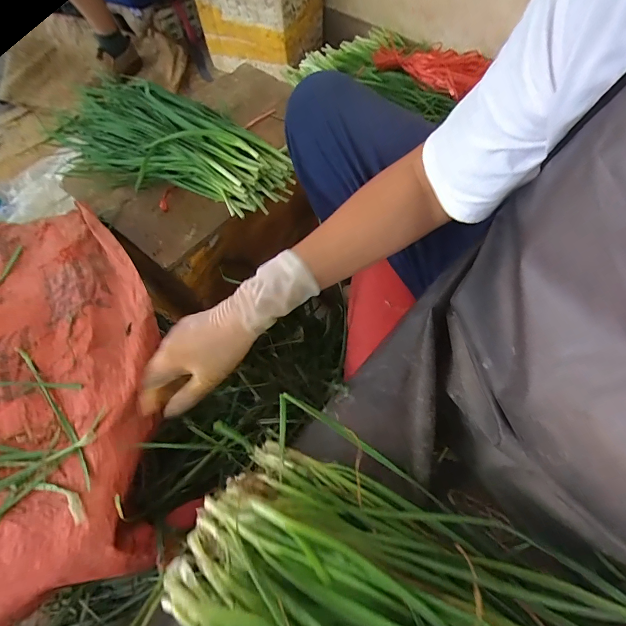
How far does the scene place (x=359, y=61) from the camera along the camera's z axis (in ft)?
3.48

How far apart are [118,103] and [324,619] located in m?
0.79

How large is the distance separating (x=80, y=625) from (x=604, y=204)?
2.493ft

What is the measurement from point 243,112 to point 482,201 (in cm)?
62.0

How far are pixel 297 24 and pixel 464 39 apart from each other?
0.52m

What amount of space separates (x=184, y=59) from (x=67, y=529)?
1439 mm

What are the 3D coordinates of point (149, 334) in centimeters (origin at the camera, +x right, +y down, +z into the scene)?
(-20.4, 2.7, 45.0)

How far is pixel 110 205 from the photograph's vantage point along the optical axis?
0.59m

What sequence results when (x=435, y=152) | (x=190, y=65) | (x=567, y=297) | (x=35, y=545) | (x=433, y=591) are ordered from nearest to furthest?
(x=567, y=297) < (x=433, y=591) < (x=435, y=152) < (x=35, y=545) < (x=190, y=65)

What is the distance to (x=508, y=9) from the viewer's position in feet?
3.47

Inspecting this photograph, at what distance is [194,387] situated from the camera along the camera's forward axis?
33.7 centimetres

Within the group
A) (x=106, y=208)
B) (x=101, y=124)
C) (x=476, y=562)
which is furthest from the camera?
(x=101, y=124)

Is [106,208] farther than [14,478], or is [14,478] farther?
[106,208]

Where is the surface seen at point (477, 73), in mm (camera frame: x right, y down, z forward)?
(428, -622, 935)

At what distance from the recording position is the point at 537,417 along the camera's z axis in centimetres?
22.2

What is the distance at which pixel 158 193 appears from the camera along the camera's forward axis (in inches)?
24.58

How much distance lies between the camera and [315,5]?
1.24 metres

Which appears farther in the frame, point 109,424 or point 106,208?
point 106,208

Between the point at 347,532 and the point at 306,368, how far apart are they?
40.2 cm

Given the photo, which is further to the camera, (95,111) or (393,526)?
(95,111)

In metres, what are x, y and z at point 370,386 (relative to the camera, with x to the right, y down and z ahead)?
(0.067, 0.086, 0.422)

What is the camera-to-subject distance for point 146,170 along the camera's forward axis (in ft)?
2.00

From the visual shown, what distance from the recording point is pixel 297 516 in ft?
0.86
